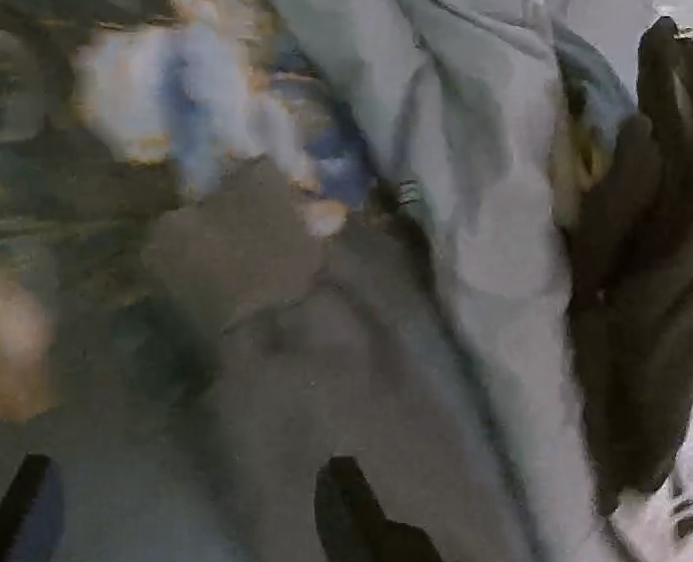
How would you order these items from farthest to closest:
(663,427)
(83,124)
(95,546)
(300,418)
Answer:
1. (663,427)
2. (300,418)
3. (83,124)
4. (95,546)

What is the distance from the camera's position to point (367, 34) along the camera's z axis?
1.045ft

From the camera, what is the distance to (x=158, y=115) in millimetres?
255

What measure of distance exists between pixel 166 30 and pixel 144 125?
58mm

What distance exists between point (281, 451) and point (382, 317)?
108 millimetres

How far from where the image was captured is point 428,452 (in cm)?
35.5

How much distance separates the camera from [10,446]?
0.174 meters

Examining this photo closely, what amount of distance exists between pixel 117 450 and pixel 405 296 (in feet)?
0.677

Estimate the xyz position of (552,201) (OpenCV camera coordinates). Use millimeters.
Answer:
(130, -48, 370)

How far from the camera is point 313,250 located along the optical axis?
1.029ft

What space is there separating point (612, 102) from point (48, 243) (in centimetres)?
33.9

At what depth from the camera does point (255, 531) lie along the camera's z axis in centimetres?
24.5

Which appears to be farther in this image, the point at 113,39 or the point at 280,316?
the point at 280,316

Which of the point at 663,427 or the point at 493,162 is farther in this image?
the point at 663,427

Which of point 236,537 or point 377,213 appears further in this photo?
point 377,213

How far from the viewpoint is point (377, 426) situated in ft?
1.059

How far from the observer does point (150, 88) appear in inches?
10.04

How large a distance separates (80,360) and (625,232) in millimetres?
319

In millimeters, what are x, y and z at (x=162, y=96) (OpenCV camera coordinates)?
(-79, -83, 260)

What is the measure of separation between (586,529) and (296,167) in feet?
1.196

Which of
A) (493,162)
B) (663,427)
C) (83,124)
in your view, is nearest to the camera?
(83,124)

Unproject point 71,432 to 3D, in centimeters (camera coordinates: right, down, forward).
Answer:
(-9.3, 5.3, 19.3)

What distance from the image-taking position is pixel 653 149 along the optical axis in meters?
0.349
